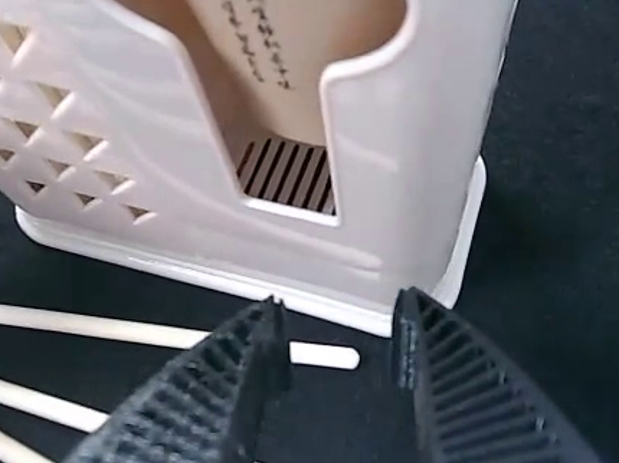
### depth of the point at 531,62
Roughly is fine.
23 cm.

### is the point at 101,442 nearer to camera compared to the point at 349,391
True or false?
True.

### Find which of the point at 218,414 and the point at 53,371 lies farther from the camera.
The point at 53,371.

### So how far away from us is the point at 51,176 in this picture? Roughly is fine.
18 cm.

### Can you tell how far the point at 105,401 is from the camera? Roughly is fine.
19 cm.

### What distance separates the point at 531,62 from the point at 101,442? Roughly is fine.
20 cm.

